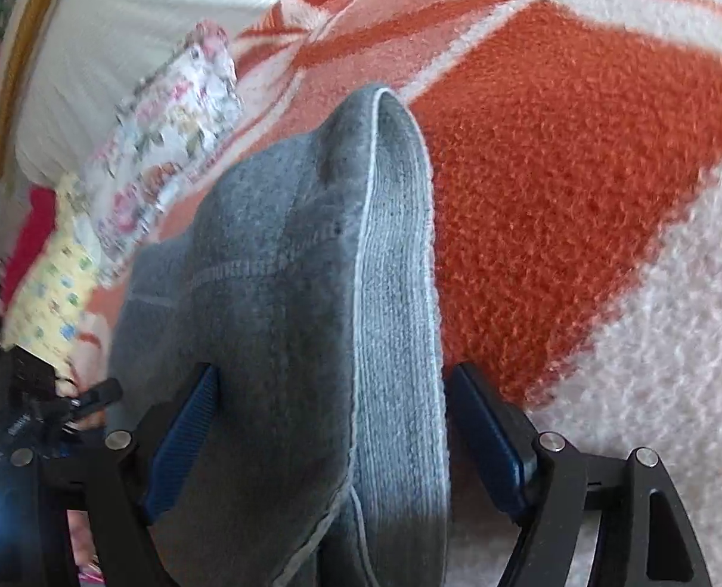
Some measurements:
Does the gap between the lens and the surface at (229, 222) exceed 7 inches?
no
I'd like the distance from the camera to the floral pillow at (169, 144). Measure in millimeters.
451 millimeters
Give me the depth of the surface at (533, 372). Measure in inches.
4 inches
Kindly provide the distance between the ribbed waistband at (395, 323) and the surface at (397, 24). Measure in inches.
11 inches
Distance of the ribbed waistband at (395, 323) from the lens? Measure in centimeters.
9 centimeters
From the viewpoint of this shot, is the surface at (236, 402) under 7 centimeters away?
no
